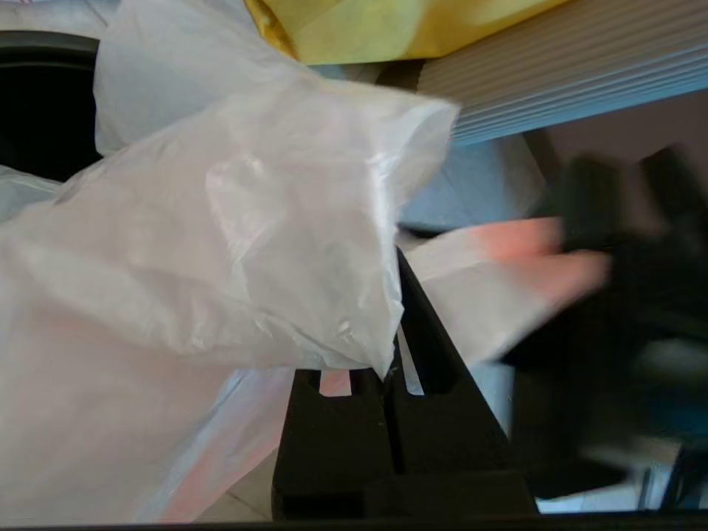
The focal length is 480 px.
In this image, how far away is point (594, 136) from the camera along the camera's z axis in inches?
38.16

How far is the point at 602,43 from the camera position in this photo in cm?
47.1

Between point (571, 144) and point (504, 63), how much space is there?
1.765 ft

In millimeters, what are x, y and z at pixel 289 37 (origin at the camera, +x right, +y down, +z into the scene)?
(-80, -279, 582)

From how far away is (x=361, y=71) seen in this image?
0.703 m

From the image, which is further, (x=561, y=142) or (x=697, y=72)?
(x=561, y=142)

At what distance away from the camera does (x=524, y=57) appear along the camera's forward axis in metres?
0.532

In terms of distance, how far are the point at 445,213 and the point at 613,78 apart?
1.308 feet

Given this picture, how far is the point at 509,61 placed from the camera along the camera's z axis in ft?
1.791

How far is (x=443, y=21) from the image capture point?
1.822ft

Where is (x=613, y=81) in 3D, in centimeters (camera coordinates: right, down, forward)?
(24.9, -17.8, 48.0)

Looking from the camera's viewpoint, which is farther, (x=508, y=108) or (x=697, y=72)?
(x=508, y=108)

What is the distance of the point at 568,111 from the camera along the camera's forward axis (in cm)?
54.2

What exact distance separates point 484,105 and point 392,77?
154mm

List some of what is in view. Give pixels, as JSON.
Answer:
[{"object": "new bag", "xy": [179, 280]}]

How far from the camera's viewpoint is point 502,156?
0.959m

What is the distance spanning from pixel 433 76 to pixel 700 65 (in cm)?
27.9

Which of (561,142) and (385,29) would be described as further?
(561,142)
